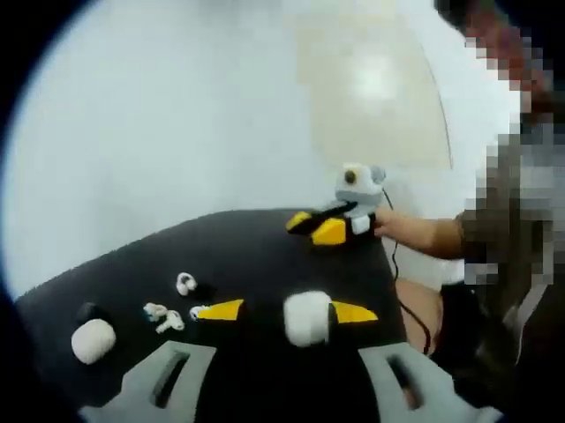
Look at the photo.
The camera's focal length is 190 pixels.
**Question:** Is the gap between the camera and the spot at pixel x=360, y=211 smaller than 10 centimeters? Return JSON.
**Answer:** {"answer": false}

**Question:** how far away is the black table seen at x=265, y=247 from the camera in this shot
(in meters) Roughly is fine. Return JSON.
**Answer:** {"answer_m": 0.36}

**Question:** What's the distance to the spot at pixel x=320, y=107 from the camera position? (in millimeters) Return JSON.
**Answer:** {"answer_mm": 628}

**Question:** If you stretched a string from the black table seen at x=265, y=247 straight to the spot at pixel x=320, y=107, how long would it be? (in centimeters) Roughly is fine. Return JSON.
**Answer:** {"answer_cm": 58}

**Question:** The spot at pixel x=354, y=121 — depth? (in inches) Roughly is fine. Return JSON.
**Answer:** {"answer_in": 24}

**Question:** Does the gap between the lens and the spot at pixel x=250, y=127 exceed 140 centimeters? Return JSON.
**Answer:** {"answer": false}

